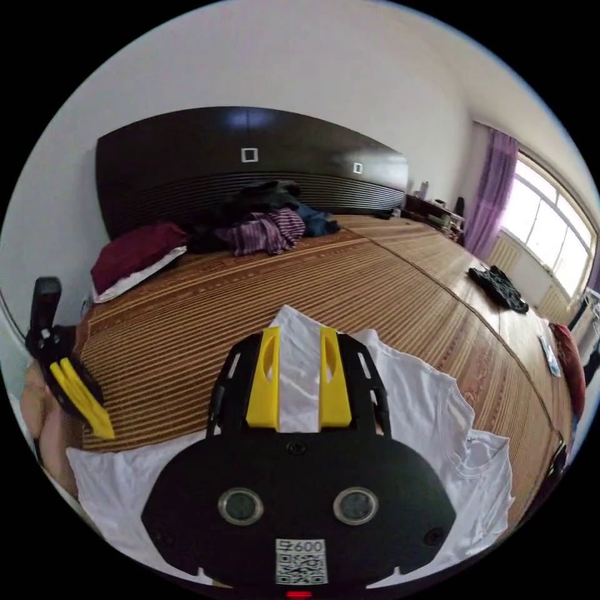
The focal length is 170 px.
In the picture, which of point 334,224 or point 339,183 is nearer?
point 334,224

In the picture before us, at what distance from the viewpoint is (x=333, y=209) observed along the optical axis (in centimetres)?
121.5

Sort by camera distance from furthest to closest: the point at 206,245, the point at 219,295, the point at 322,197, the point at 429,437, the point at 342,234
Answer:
the point at 322,197
the point at 342,234
the point at 206,245
the point at 219,295
the point at 429,437

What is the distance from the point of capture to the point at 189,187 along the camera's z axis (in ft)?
2.185

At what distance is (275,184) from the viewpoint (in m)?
0.583

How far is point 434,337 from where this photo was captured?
37.5cm

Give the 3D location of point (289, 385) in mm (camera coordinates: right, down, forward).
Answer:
(-16, 135, 278)

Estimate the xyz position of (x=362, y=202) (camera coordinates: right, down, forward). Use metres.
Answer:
(0.552, -0.899, 1.320)

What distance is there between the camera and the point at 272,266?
0.535m

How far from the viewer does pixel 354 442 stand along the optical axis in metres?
0.045

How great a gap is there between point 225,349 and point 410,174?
2.461 meters

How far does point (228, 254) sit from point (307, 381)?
50.0 centimetres

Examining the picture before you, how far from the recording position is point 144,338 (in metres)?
0.306

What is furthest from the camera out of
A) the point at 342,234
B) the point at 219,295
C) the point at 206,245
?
the point at 342,234

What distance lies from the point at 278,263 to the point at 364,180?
129.2 cm

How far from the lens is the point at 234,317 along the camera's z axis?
379 mm

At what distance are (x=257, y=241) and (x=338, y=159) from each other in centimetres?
104.0

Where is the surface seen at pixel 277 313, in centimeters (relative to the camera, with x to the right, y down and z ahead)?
(-5.0, 1.7, 39.7)

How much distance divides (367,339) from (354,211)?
1341mm

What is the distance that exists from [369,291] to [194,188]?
947 mm

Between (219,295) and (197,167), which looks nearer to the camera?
(219,295)

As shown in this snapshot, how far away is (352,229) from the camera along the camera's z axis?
874mm

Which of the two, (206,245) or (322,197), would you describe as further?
(322,197)
